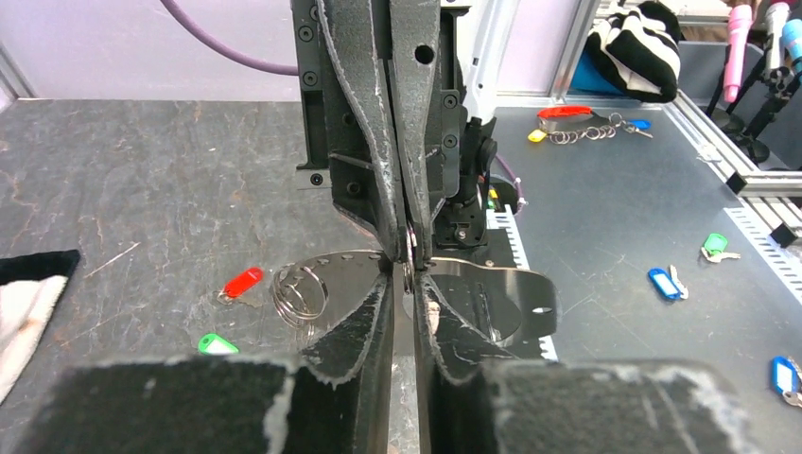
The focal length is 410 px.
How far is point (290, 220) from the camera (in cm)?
56.1
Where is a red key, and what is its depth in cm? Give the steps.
Position in the image: (237, 286)
Edges: (226, 295), (259, 269)
Size in the image = sqrt((259 - 226)**2 + (295 - 269)**2) = 42 px
True size ~ 4.8 cm
Distance from the camera = focal length * true size / size in the image = 410 * 4.8 / 42 = 46.9 cm
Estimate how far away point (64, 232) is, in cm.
52.5
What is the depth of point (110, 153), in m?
0.636
